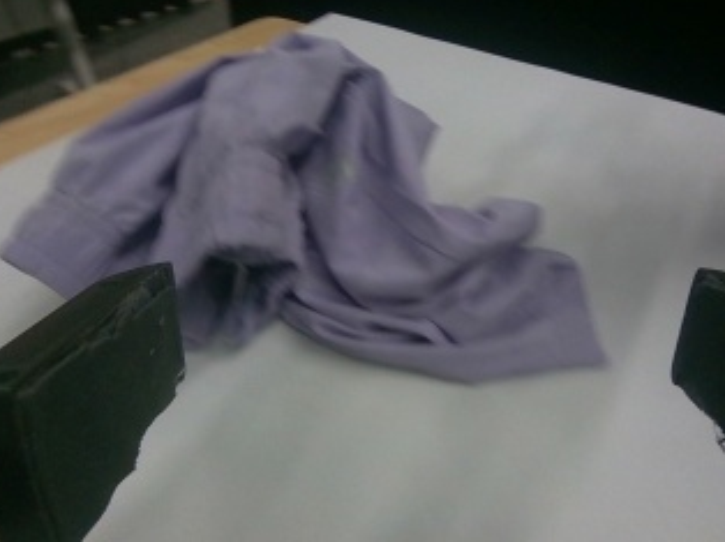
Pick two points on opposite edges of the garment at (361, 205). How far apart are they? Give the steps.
True size ≈ 22.2 cm
Edge pixels: (55, 173), (539, 224)
Apparent size = √((539 - 55)² + (224 - 173)²) = 487 px
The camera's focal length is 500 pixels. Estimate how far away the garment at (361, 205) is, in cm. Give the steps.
Depth = focal length × true size / apparent size = 500 × 22.2 / 487 = 22.8 cm
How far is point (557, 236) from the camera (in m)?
0.321
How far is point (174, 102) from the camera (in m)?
0.238
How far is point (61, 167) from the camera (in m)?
0.215
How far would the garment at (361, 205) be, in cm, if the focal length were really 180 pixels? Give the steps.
Depth = focal length × true size / apparent size = 180 × 22.2 / 487 = 8.2 cm
